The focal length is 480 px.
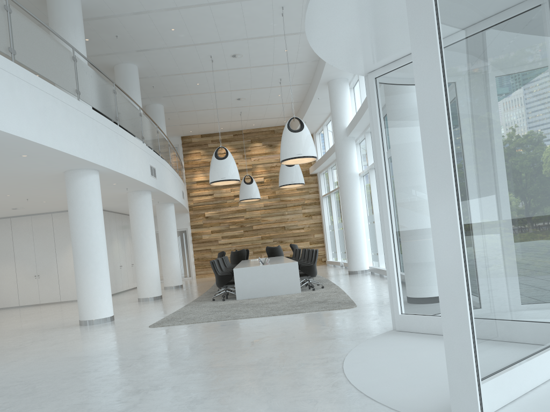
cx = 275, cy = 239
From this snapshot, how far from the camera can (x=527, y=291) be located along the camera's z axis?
2.46 m

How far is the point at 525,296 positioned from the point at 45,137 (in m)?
7.18

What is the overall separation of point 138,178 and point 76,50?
3.40 m

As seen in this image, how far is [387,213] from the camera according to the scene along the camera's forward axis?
5672 millimetres

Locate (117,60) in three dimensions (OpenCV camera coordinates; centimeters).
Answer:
(-433, -492, 1314)

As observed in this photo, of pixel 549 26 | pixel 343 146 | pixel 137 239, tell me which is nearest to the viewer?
pixel 549 26

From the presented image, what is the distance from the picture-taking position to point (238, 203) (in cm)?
2230

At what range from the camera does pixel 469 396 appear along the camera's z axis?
2.69 metres

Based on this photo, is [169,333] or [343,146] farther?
[343,146]

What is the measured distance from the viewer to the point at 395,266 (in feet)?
18.6

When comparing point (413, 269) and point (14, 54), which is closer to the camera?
point (413, 269)

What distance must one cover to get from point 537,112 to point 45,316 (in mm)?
12400

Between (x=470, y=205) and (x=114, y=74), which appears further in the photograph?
(x=114, y=74)

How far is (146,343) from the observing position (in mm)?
6703

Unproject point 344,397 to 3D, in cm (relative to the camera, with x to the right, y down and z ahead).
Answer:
(51, 119, 355)

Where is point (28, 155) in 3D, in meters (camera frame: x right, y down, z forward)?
(-4.07, -1.39, 7.88)

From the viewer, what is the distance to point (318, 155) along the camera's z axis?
867 inches

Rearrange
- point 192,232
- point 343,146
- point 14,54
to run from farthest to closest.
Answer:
point 192,232, point 343,146, point 14,54

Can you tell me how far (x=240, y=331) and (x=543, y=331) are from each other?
4899 millimetres

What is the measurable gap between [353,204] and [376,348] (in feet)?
33.5

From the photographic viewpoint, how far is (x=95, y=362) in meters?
5.80

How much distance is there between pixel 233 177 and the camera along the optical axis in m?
13.2

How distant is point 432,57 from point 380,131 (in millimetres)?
3022
